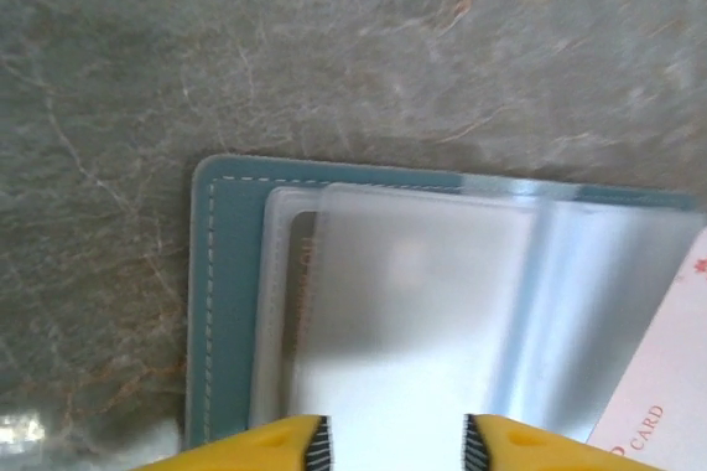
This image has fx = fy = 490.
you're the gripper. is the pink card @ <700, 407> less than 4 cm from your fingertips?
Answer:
No
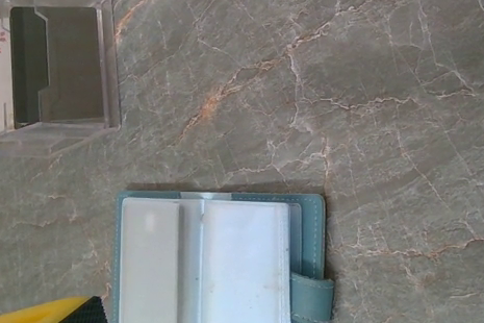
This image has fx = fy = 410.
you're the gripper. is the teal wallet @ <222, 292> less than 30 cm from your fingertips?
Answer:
Yes
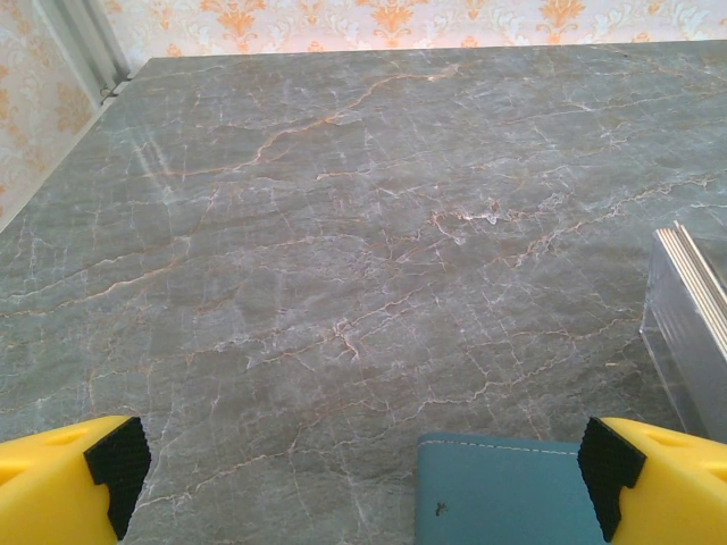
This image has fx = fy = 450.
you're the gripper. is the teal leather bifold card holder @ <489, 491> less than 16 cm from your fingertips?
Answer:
Yes
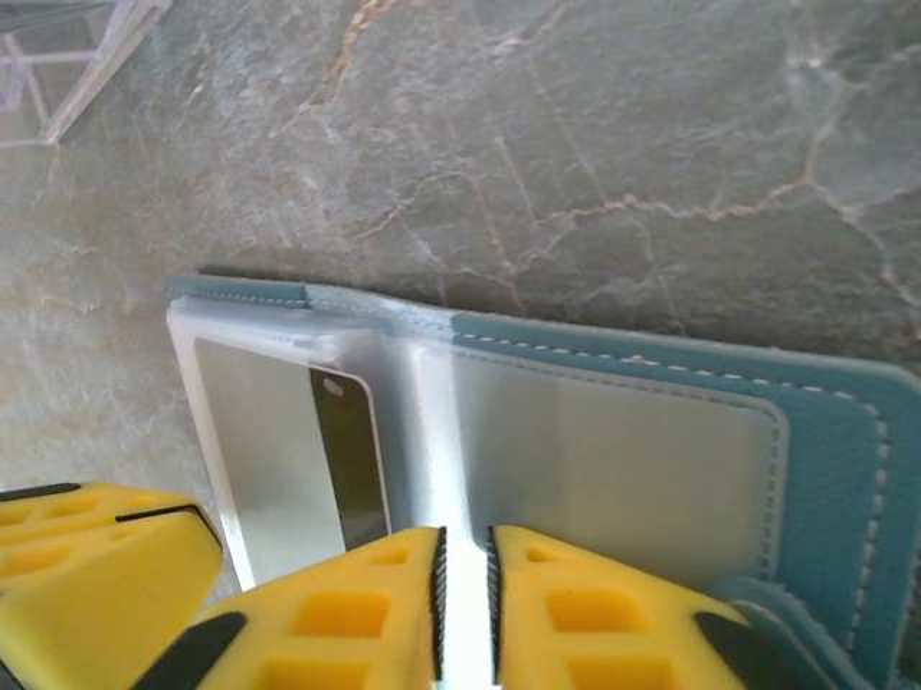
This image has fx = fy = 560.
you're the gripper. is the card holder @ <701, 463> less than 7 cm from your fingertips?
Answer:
Yes
